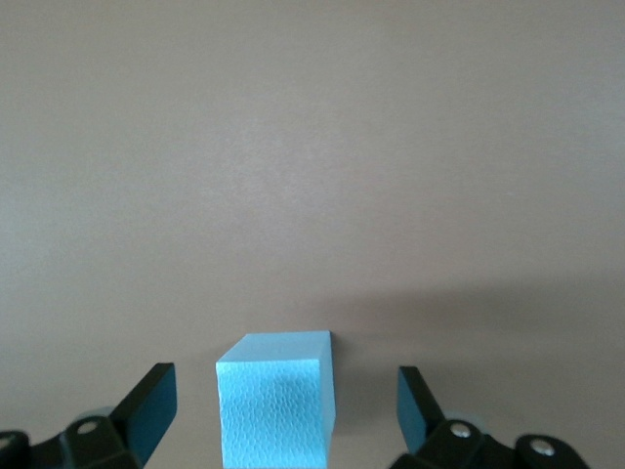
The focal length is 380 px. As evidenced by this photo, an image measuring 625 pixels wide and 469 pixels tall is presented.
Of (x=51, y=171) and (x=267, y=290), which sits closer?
(x=267, y=290)

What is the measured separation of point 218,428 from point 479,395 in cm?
18.3

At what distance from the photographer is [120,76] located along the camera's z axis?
280mm

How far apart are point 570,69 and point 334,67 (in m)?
0.15

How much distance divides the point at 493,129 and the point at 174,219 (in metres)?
0.23

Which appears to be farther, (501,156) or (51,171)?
(51,171)

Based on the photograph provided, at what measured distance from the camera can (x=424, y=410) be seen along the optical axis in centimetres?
11.5

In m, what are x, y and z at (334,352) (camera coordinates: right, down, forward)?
(0.013, 0.080, 0.259)

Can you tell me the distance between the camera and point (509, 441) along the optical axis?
246 millimetres

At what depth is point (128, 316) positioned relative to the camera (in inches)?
11.00

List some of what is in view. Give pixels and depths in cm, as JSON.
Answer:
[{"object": "blue block", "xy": [276, 401], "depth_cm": 19.7}]

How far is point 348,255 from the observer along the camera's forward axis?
0.26 metres

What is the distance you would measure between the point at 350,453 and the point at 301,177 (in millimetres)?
194

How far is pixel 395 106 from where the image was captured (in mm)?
255

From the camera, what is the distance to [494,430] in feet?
0.81

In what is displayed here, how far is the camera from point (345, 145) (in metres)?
0.26

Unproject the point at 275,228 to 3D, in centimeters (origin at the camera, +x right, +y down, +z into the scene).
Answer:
(-2.7, -0.6, 26.5)
